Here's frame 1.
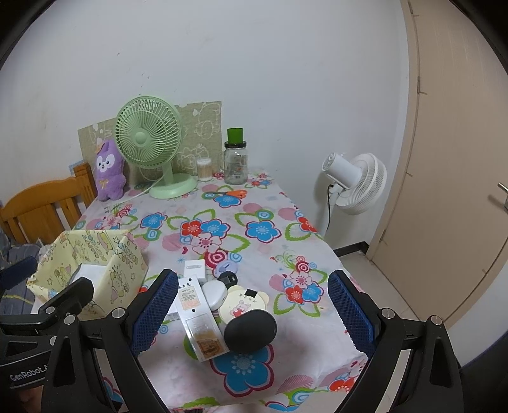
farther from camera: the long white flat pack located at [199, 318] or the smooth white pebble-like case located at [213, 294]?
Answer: smooth white pebble-like case
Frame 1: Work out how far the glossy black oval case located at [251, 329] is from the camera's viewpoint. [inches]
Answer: 8.7
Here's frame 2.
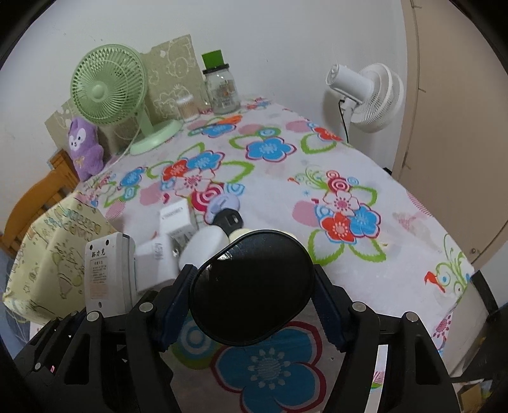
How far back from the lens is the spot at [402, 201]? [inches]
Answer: 7.1
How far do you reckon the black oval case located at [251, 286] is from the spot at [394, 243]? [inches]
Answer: 5.9
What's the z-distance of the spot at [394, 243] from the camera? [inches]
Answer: 6.0
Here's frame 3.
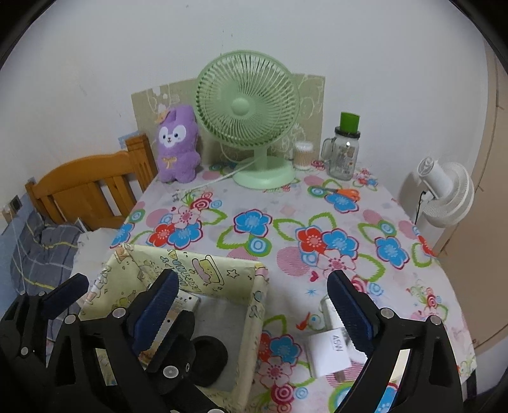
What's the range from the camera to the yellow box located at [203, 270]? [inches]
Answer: 8.4
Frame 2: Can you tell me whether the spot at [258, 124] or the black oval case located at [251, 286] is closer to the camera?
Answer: black oval case located at [251, 286]
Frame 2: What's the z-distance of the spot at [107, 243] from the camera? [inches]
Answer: 4.3
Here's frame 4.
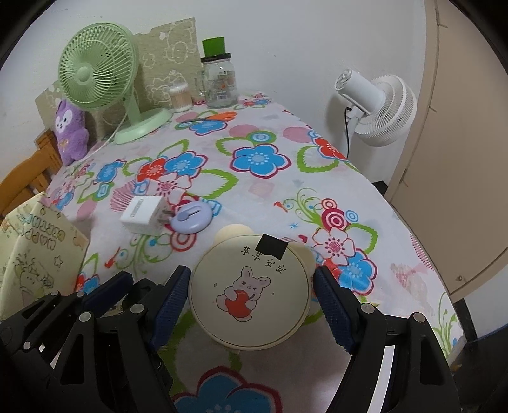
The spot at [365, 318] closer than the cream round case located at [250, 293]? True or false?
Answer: True
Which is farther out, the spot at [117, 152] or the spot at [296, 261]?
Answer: spot at [117, 152]
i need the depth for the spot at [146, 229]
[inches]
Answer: 7.1
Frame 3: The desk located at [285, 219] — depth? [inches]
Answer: 15.4
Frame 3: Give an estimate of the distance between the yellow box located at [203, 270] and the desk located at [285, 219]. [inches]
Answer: 8.8
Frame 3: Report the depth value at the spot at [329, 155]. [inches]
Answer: 19.4
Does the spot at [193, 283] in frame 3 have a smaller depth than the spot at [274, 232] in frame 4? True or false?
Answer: False
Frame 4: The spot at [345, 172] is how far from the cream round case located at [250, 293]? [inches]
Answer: 8.0
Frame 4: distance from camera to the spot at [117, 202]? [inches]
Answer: 9.2
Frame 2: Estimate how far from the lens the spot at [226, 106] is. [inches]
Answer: 18.0
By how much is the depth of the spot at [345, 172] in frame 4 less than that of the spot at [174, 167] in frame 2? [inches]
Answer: 3.9
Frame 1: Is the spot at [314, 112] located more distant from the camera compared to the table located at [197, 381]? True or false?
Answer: True
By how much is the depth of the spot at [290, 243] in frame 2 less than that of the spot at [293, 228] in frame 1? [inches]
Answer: 13.6
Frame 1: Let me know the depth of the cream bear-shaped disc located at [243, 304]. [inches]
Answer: 11.0
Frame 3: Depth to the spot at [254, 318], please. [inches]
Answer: 6.0
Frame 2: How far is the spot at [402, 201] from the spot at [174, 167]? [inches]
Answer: 14.2
